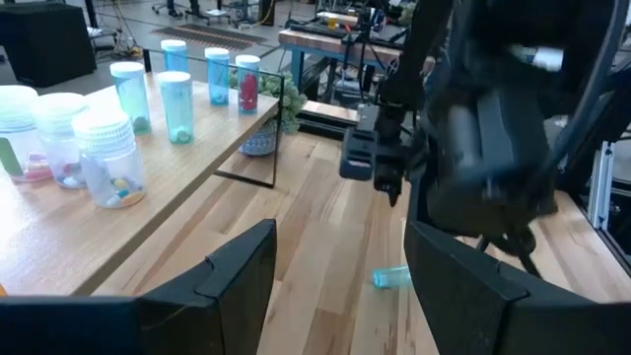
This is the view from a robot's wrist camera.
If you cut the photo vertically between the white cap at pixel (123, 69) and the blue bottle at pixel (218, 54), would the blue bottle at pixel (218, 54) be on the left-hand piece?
no

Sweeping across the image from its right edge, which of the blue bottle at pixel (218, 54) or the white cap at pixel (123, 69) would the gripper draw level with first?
the blue bottle

